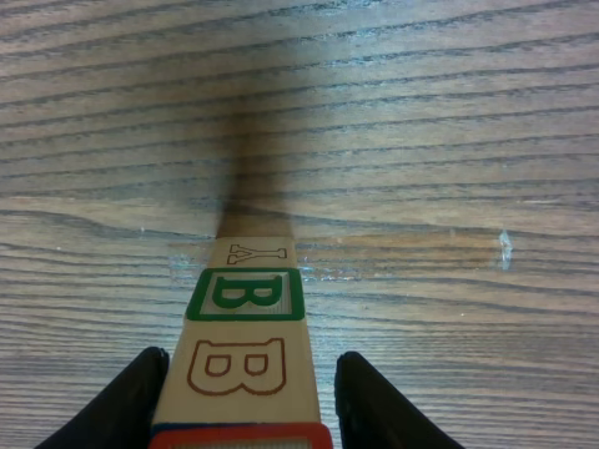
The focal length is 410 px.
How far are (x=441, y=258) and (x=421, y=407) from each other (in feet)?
0.239

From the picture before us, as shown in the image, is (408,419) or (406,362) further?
(406,362)

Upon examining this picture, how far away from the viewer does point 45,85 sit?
0.423 feet

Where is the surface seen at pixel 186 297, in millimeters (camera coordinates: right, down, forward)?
(-46, 29, 159)

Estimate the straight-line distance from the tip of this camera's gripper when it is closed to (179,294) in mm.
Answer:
75

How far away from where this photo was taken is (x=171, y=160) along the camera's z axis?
140 mm

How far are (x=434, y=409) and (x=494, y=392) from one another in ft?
0.088

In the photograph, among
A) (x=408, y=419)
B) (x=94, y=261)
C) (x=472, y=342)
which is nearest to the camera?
(x=408, y=419)

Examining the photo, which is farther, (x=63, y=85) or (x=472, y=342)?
(x=472, y=342)

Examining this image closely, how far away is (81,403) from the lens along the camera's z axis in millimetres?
174

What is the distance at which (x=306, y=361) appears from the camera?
8.2cm

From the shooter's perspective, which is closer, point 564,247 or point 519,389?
point 564,247

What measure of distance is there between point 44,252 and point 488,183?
0.554ft

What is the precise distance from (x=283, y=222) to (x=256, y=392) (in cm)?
8.4

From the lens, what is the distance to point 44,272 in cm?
15.1

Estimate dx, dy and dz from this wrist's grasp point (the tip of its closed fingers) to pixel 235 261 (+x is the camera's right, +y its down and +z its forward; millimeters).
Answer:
(-12, -23, 33)

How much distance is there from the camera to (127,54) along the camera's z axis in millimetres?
128

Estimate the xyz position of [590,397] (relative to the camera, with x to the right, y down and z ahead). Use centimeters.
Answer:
(12.7, 7.6, 18.9)

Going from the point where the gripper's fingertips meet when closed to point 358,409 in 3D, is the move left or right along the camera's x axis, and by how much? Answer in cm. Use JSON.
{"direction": "right", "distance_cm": 2.0}

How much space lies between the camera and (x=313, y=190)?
14.8 cm

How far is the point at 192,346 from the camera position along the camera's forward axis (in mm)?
84

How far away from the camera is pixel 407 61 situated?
135 millimetres

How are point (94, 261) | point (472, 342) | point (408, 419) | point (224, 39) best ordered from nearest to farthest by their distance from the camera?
point (408, 419) → point (224, 39) → point (94, 261) → point (472, 342)

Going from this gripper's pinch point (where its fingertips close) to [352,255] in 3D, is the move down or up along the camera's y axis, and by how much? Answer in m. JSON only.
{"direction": "up", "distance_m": 0.023}

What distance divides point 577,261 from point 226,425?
0.155 metres

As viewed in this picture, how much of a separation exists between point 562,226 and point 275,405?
0.139 metres

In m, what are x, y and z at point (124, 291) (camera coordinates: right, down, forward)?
(-0.070, 0.027, 0.156)
